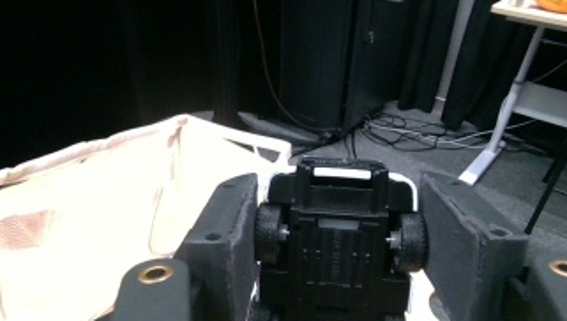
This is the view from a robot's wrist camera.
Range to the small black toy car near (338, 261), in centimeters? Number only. 9.2
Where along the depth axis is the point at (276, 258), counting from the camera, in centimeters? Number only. 9.4
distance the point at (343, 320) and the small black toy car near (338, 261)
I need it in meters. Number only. 0.016
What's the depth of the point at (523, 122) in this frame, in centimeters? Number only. 178.4
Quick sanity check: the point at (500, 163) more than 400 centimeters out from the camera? no
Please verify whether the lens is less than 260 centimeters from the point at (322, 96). yes
